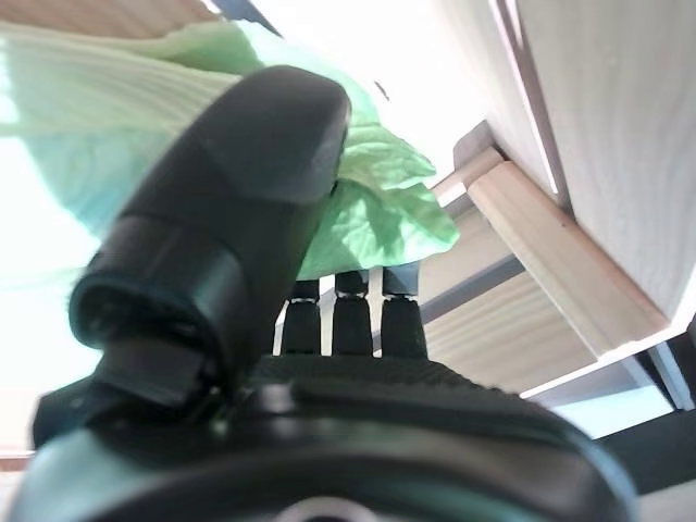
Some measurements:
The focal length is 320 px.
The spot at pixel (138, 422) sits 5.1 cm from the camera.
